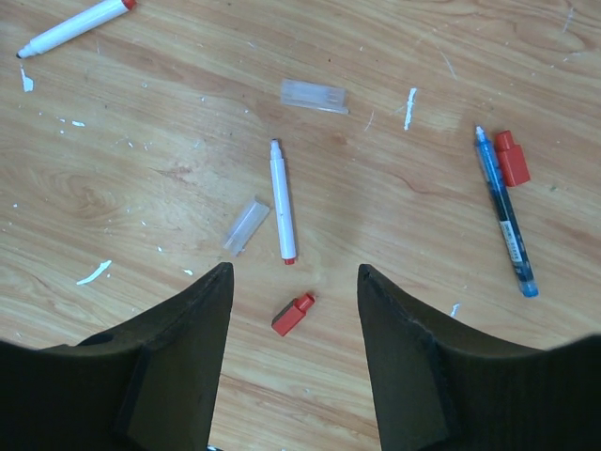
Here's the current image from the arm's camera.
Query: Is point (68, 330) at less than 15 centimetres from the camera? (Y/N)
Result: N.
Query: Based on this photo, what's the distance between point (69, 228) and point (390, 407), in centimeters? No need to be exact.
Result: About 26 centimetres.
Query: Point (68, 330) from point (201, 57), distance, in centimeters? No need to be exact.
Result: About 23 centimetres.
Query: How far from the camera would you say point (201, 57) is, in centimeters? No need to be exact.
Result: About 23 centimetres.
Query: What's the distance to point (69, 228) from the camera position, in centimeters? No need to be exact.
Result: About 26 centimetres.
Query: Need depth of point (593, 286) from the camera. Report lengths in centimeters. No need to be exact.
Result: About 25 centimetres.
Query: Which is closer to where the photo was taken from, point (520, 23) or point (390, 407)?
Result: Point (390, 407).
